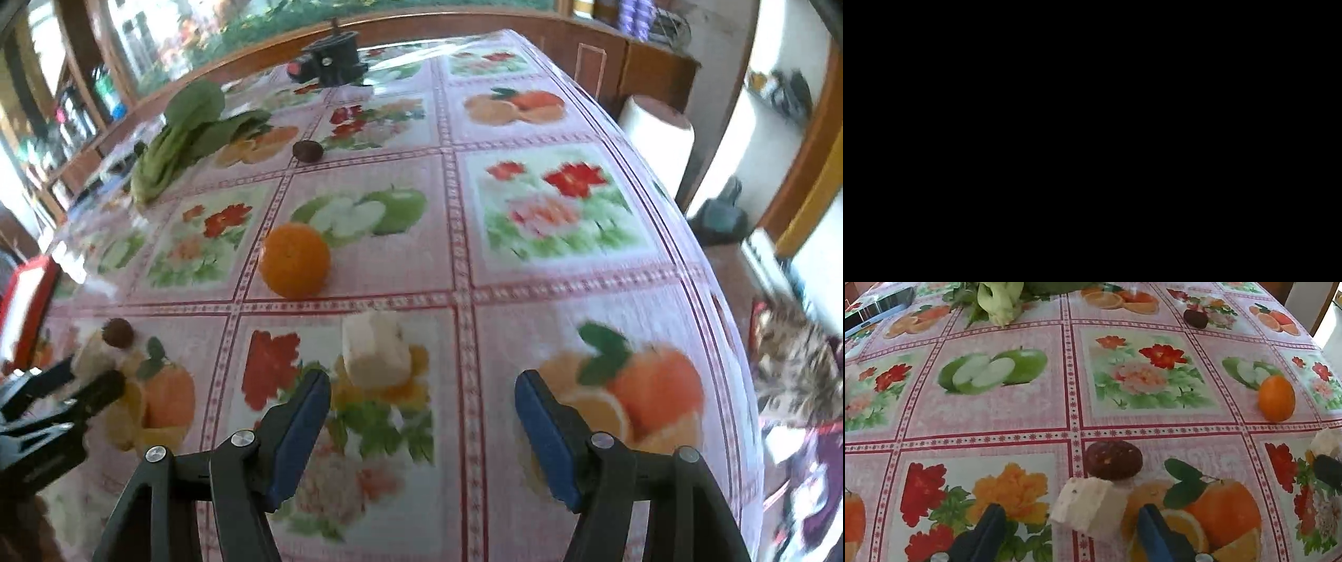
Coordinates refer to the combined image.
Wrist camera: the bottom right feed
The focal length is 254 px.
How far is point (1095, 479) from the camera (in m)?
0.104
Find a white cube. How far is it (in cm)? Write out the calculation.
Pixel: (1087, 507)
Opposite edges: (1081, 533), (1098, 478)
Apparent size = √((1098 - 1081)² + (533 - 478)²) = 58 px
Actual size ≈ 2.4 cm
Depth = focal length · actual size / apparent size = 254 · 2.4 / 58 = 10.5 cm
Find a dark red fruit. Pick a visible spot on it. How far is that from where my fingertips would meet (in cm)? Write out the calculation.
Where the fingertips would meet: at (1070, 507), depth ≈ 13.1 cm
Dark red fruit: at (1113, 460), depth ≈ 12.0 cm
Ahead = object depth - fingertip depth = 12.0 - 13.1 = -1.1 cm
Right of the fingertips ≈ 2.1 cm
Down from the fingertips ≈ -2.6 cm
Distance = √(ahead² + right² + down²) = √((-1.1)² + 2.1² + (-2.6)²) = 3.5 cm
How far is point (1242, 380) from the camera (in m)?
0.182
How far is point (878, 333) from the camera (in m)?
0.232
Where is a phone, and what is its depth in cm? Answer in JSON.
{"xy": [870, 313], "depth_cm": 25.6}
